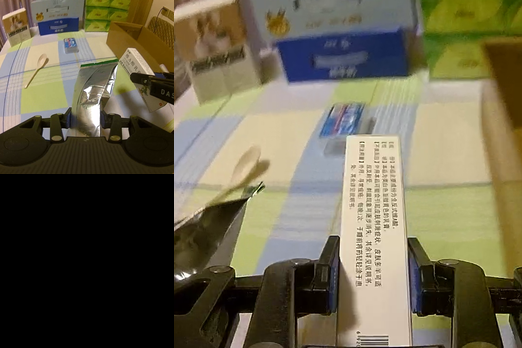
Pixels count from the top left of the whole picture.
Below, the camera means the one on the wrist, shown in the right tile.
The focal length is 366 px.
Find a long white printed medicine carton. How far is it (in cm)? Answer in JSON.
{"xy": [373, 236], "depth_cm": 12.5}
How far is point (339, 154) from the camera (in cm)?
47.5
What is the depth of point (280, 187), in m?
0.443
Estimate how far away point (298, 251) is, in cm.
36.2
